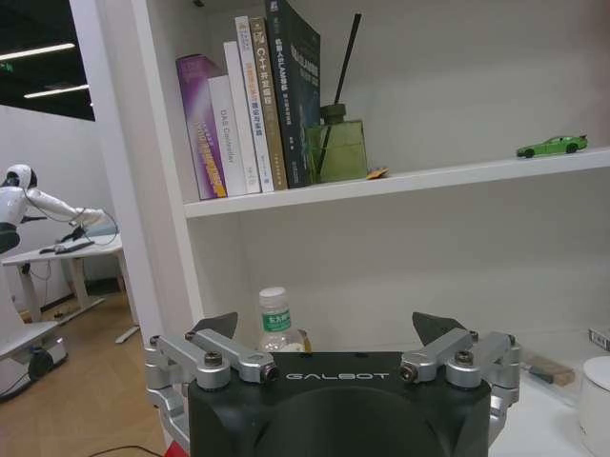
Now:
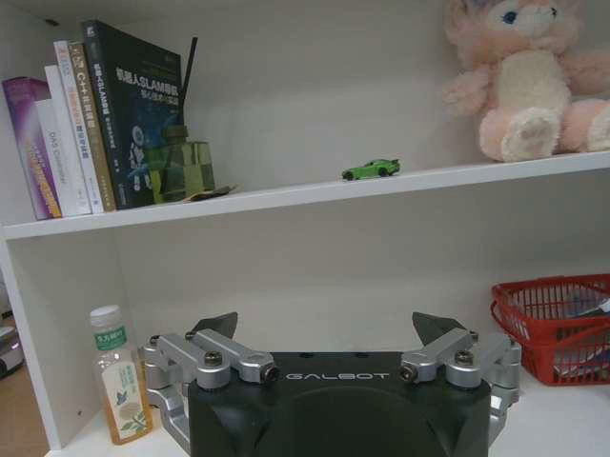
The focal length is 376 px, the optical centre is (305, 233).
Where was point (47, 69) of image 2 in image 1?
[226, 45]
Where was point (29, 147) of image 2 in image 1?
[198, 125]
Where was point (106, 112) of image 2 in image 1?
[284, 88]
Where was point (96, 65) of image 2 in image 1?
[278, 40]
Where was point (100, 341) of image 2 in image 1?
[271, 322]
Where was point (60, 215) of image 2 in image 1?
[225, 195]
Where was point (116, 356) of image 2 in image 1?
[283, 338]
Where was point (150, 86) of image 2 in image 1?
[304, 65]
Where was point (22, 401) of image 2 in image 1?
[74, 393]
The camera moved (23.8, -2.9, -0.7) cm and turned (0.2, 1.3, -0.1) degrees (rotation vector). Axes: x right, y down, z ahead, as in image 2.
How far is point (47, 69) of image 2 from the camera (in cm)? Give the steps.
Same point in image 1: (226, 45)
Lens distortion: small
With the camera's turn undone = (226, 45) rotated by (-0.2, -1.3, 0.1) degrees = (218, 46)
Parallax in x = 218 − 47 = 171 px
Pixels from centre = 218 − 305 = -87 px
Depth = (focal length × move right − pixels from centre × move ahead) / parallax = (376 × 23.8 − (-87) × (-0.7)) / 171 = (8948.8 − 60.9) / 171 = 8887.9 / 171 = 52.0 cm
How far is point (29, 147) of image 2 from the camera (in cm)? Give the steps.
Same point in image 1: (198, 125)
Lens distortion: small
With the camera's turn undone = (198, 125) rotated by (-0.2, -1.3, 0.1) degrees = (189, 126)
Parallax in x = 189 − 29 = 160 px
Pixels from centre = 189 − 305 = -116 px
Depth = (focal length × move right − pixels from centre × move ahead) / parallax = (376 × 23.8 − (-116) × (-0.7)) / 160 = (8948.8 − 81.2) / 160 = 8867.6 / 160 = 55.4 cm
